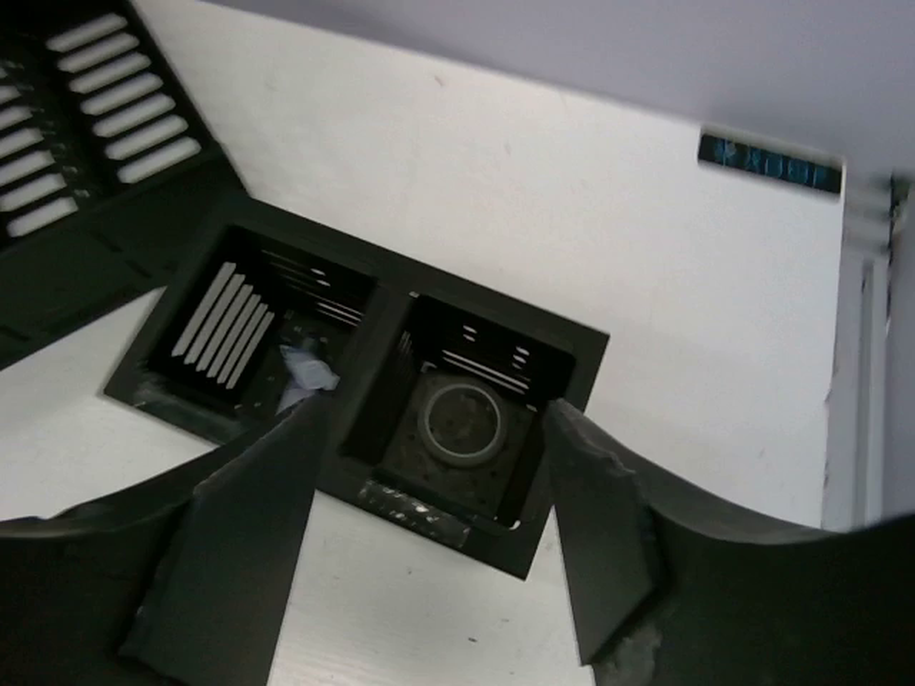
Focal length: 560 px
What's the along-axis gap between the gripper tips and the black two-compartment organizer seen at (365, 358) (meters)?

About 0.063 m.

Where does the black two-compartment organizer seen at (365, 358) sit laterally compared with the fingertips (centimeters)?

3.3 cm to the left.

